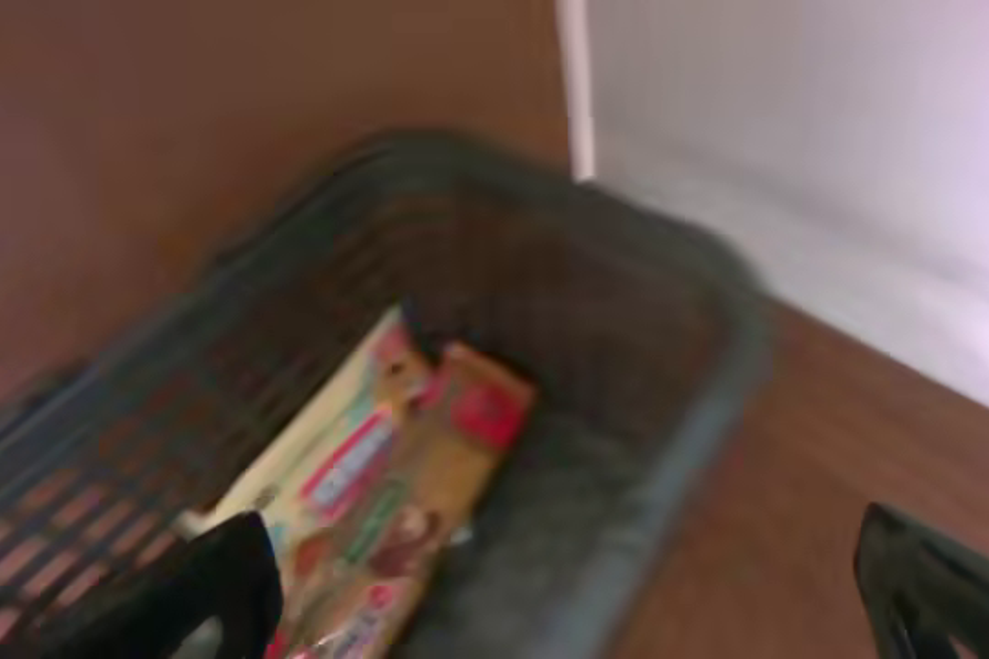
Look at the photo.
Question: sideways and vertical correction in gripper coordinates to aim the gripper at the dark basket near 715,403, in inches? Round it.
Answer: 3 inches to the right, then 3 inches down

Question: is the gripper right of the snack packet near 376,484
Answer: yes

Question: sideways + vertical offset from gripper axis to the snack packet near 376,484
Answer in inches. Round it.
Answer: 6 inches to the left, then 9 inches down

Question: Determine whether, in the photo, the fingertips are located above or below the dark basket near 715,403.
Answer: below

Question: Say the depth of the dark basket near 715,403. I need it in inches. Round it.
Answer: approx. 11 inches

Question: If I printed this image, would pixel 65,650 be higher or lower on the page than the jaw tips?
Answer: lower

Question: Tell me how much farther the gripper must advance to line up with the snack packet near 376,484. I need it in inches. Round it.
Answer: approx. 11 inches

